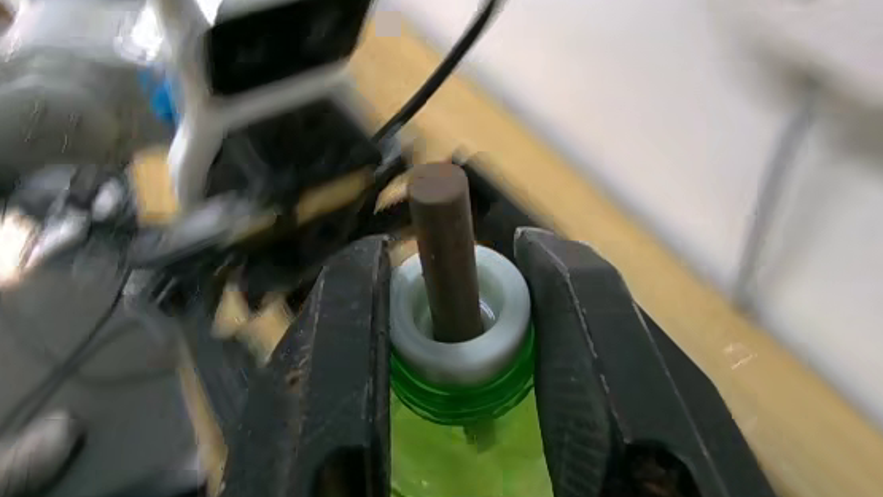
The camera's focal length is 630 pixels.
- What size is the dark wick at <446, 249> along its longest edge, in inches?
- 1.0 inches.
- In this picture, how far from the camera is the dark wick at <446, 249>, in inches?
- 3.2 inches.
